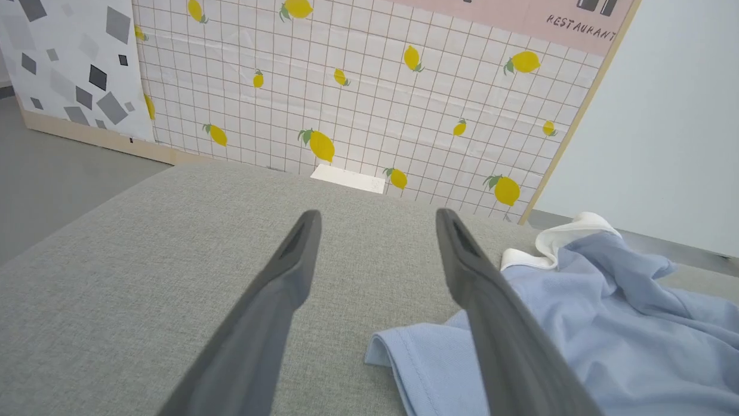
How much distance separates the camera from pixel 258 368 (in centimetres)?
6.4

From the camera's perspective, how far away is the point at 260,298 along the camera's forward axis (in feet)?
0.242

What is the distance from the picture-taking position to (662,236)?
1.114 m

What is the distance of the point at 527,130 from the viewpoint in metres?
0.796

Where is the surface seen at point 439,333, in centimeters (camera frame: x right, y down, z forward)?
(4.9, 8.7, 20.5)

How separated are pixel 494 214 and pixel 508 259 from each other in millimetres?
677

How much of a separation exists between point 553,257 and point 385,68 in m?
0.627

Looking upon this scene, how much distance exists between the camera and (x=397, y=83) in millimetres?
773

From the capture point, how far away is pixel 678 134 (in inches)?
35.92

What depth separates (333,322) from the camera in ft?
0.727

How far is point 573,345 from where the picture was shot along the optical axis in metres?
0.239

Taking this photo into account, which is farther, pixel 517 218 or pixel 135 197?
pixel 517 218

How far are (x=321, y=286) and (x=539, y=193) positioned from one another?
861mm

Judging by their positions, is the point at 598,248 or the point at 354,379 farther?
the point at 598,248

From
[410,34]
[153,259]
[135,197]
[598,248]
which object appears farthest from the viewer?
[410,34]

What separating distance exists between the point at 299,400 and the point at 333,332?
0.049m

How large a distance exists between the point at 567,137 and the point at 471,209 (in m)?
0.333

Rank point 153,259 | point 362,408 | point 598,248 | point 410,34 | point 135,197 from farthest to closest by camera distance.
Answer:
point 410,34, point 135,197, point 598,248, point 153,259, point 362,408

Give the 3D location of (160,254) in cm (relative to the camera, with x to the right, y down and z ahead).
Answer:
(-18.1, 4.1, 24.8)

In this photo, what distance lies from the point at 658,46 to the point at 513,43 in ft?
1.689

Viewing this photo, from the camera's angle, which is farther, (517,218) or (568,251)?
(517,218)

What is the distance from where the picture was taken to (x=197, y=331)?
19.7 centimetres

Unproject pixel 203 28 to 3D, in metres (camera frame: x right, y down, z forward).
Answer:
(-0.451, -0.490, 0.753)
